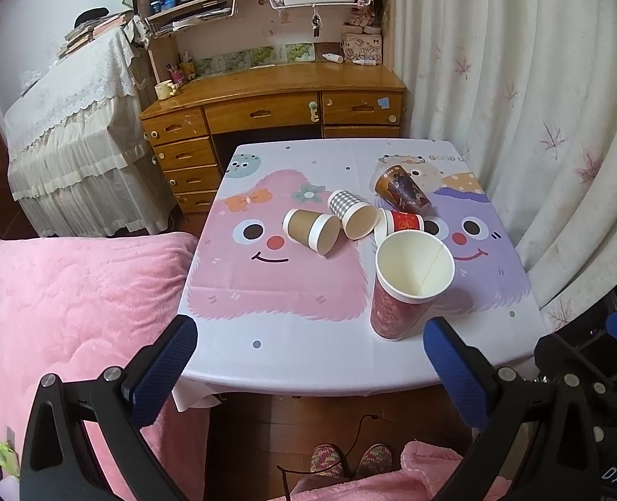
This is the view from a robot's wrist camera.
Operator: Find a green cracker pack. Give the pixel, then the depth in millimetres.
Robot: I don't see the green cracker pack anywhere in the frame.
Operator: Can you see a desk? (yes/no)
Robot: yes
Operator: I need to know: is point (257, 193) over 1000 millimeters from the camera? (yes/no)
Robot: no
